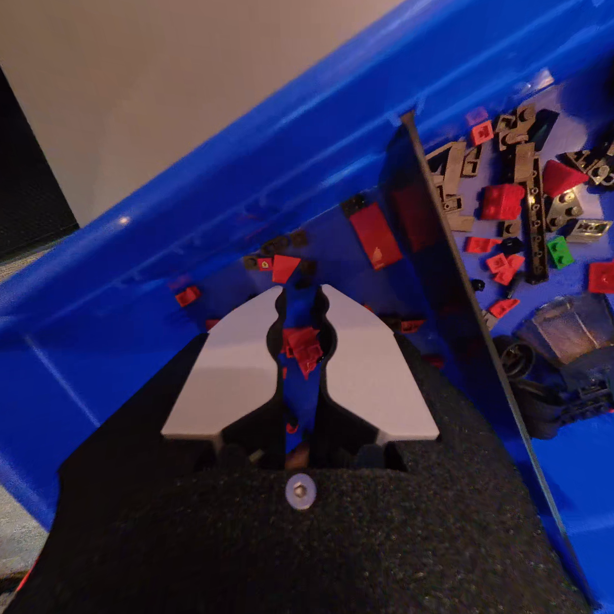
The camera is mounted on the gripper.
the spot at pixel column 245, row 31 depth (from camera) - 12 cm.
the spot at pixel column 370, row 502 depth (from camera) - 5 cm.
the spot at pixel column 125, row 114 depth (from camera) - 14 cm.
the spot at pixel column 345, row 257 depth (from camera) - 15 cm.
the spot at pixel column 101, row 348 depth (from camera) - 11 cm.
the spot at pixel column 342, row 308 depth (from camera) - 11 cm.
